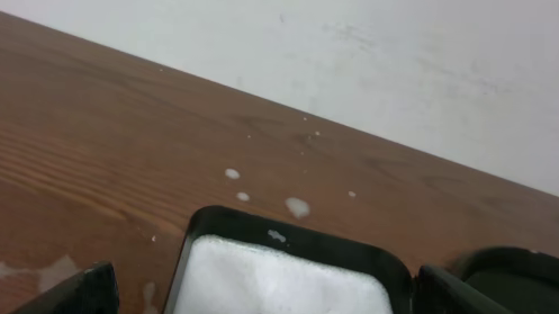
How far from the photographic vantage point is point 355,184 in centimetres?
48.2

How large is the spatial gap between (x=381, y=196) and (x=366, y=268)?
6.63 inches

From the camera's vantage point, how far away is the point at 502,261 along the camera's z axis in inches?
16.58

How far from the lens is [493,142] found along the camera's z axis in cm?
63.0

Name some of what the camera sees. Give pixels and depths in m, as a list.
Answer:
- pale wall (353, 41): 0.558 m

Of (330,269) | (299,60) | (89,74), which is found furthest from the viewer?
(299,60)

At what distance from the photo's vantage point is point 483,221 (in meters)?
0.513

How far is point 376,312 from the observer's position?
0.300 m

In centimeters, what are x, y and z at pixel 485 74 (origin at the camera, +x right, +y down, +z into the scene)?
(31.8, -12.8, 57.3)

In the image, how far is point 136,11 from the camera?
21.82 inches

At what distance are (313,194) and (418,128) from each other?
291 millimetres

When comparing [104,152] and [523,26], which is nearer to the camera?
[104,152]

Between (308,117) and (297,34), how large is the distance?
133mm

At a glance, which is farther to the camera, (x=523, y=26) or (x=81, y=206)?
(x=523, y=26)

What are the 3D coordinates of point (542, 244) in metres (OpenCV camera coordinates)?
(0.362, 0.121, 0.514)

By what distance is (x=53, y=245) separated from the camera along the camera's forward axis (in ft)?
0.868

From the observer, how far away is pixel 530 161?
0.645 metres

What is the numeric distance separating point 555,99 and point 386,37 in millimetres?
290
